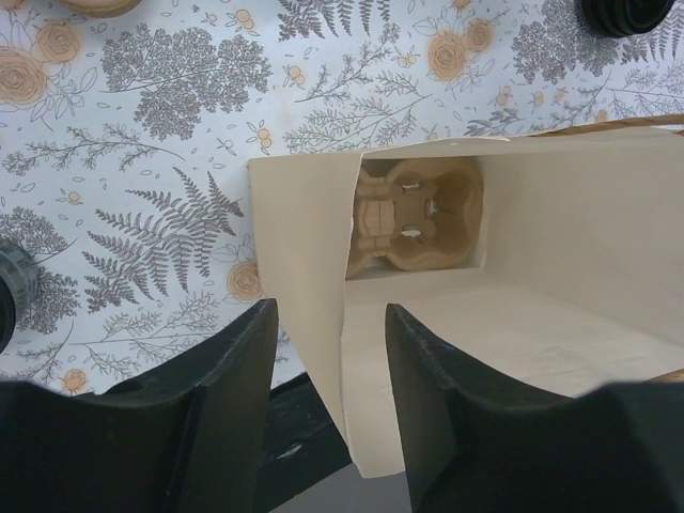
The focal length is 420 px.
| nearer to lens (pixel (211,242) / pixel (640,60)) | pixel (211,242) |
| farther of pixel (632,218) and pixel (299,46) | pixel (299,46) |
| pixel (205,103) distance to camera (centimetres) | 35 |
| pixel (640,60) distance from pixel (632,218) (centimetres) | 34 |
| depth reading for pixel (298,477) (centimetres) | 46 |
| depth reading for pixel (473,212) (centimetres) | 40 |
